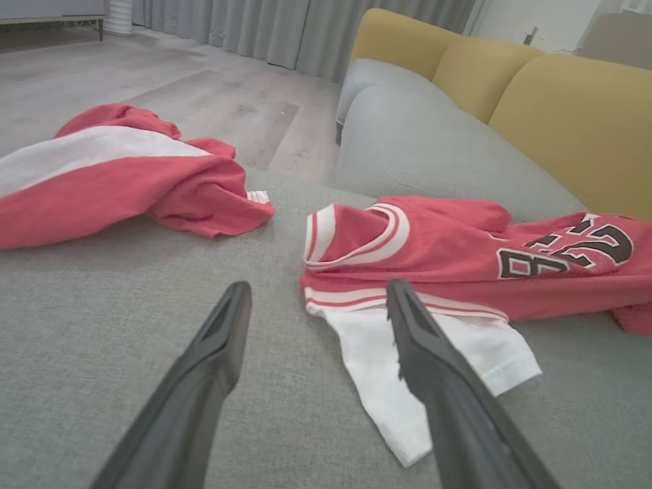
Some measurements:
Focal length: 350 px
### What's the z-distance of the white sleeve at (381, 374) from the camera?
215 mm

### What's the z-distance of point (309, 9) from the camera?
3253 mm

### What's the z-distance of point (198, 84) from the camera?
2117 mm

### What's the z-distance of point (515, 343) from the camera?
231 mm

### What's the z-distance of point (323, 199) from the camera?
414 mm

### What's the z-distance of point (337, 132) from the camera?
1927 mm

